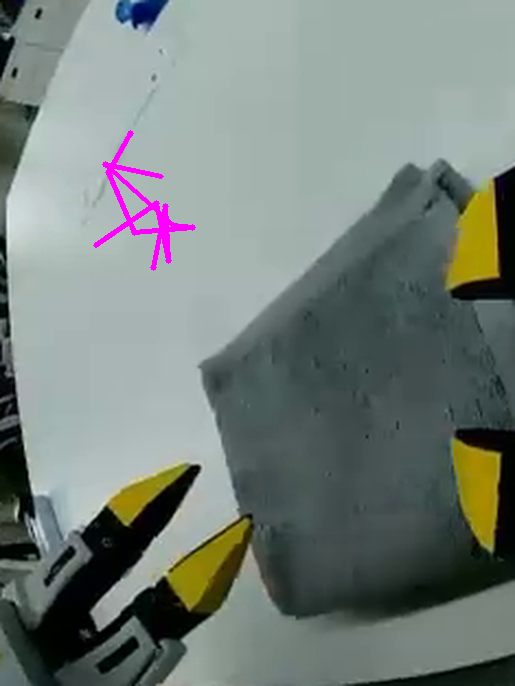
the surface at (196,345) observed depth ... 0.358 meters.
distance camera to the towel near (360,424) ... 0.221 meters.
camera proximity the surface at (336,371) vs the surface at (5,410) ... The surface at (336,371).
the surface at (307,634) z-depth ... 0.255 meters.
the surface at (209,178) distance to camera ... 0.356 meters.
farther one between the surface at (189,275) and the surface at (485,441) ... The surface at (189,275).
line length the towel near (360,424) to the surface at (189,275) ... 0.204 meters.
